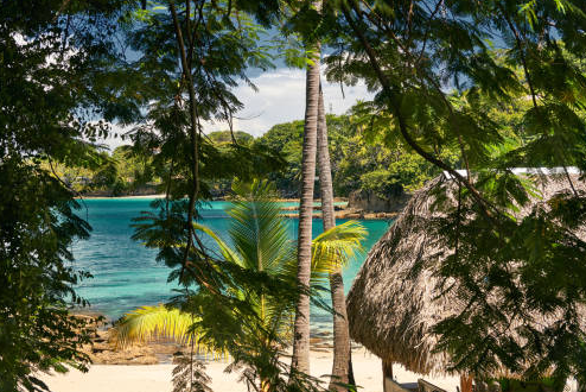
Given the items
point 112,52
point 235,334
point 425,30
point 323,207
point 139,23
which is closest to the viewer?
point 235,334

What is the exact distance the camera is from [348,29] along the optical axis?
123 inches

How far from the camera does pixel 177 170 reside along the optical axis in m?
3.67

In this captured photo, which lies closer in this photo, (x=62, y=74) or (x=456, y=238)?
(x=456, y=238)

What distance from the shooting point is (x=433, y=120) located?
323cm

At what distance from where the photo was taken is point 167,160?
3.69m

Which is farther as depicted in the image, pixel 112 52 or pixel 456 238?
pixel 112 52

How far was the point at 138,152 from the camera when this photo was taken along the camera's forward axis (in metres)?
3.71

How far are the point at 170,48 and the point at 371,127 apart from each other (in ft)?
4.57

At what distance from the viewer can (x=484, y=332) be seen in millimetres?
2793

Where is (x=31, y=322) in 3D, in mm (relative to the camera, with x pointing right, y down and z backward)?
(-1334, 644, -3031)

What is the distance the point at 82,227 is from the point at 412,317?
150 inches

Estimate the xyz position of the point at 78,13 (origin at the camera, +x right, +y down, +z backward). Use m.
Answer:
(-1.35, -1.15, -3.70)

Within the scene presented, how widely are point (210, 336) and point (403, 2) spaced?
208cm

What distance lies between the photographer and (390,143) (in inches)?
140

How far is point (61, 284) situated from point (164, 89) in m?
1.35

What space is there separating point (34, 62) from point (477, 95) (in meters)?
2.56

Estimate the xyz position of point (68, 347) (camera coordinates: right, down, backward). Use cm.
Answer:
(-123, 83, -326)

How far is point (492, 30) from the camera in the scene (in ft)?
10.2

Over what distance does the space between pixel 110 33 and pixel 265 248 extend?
487cm

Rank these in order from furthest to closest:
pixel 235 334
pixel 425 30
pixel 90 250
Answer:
1. pixel 90 250
2. pixel 425 30
3. pixel 235 334

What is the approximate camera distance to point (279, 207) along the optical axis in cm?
829

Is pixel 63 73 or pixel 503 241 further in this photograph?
pixel 63 73
